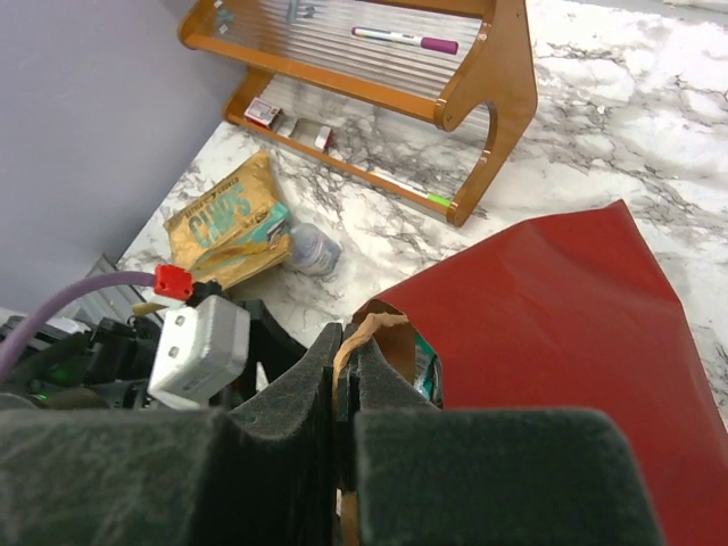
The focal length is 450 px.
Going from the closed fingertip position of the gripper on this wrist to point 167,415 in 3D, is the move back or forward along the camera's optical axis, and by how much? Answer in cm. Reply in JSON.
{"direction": "back", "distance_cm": 11.5}

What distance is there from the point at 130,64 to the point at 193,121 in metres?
0.14

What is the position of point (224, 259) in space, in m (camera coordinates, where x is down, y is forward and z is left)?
(-0.020, 0.601, 0.190)

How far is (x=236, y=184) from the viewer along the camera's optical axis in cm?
67.6

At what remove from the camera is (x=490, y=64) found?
0.43 metres

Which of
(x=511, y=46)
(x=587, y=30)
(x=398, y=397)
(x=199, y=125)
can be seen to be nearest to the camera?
(x=398, y=397)

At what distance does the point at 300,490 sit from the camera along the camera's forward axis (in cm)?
5.6

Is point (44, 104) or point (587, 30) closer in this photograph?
point (587, 30)

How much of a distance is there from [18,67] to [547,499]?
81.9 cm

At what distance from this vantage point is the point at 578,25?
58.1 centimetres

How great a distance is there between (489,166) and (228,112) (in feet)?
1.58

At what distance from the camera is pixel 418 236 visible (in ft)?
1.86

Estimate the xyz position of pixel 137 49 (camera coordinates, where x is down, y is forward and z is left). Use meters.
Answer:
(-0.356, 0.698, 0.361)

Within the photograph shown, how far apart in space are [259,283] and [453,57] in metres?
0.39

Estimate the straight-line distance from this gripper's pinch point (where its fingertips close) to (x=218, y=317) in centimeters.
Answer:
9.8

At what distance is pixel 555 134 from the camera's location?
1.767 ft

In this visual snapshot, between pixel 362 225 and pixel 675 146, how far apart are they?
1.216 feet

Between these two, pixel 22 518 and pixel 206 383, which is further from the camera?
pixel 206 383

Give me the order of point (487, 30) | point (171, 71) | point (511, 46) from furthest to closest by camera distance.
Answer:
point (171, 71) → point (511, 46) → point (487, 30)

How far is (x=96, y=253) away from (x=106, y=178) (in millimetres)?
147

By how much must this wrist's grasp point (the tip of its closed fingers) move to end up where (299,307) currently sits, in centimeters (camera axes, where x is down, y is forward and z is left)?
(2.6, 45.7, 8.3)

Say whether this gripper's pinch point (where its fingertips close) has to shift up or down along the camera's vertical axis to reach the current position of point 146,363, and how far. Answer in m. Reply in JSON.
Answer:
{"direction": "down", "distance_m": 0.104}

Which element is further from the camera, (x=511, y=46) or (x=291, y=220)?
(x=291, y=220)

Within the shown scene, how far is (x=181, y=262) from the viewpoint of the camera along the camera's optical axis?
0.69 metres

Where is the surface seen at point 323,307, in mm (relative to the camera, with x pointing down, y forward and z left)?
(43, 591, 56)

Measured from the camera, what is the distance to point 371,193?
0.62 m

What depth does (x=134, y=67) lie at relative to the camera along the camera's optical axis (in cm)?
71.0
